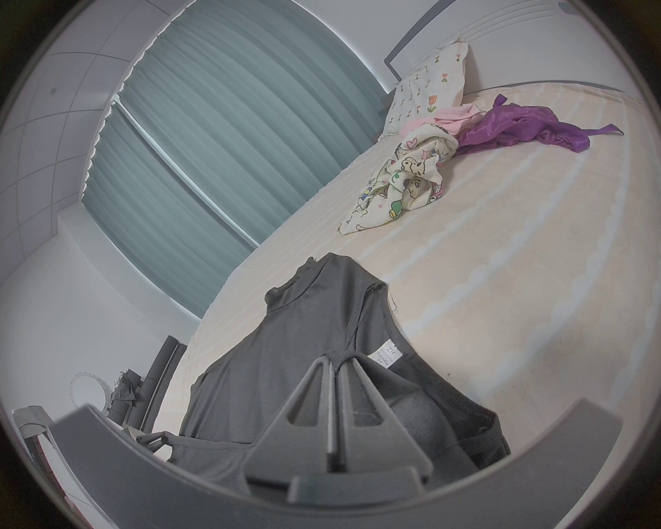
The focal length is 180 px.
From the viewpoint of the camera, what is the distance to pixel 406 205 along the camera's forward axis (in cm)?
28.2

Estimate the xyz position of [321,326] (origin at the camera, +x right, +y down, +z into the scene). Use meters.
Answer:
(-0.012, 0.083, 0.235)

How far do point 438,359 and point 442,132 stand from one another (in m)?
0.340

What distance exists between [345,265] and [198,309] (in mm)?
2607

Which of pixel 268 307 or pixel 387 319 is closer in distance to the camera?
pixel 387 319

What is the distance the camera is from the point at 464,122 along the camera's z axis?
21.8 centimetres

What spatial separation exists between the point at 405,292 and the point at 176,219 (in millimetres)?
2120

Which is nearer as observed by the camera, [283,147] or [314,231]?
[314,231]

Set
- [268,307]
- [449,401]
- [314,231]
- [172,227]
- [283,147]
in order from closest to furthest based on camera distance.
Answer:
[449,401] < [268,307] < [314,231] < [283,147] < [172,227]

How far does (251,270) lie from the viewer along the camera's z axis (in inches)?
35.37

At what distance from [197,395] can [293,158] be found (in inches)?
62.33

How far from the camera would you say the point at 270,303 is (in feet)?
1.194

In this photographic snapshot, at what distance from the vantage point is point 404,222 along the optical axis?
0.909ft

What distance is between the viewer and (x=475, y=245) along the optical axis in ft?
0.522

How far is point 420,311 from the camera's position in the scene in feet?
0.528

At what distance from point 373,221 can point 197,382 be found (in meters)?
0.623

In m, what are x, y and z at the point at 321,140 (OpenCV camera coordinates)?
(-0.071, -1.019, 1.289)

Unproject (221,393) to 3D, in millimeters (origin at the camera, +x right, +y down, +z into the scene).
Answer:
(-216, 256, 274)

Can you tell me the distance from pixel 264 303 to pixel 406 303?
0.375 meters

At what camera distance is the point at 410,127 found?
32.0 centimetres

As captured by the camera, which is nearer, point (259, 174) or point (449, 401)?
point (449, 401)

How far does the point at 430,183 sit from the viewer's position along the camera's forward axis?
252 mm

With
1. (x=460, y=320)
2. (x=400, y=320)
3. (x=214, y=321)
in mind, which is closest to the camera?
(x=460, y=320)
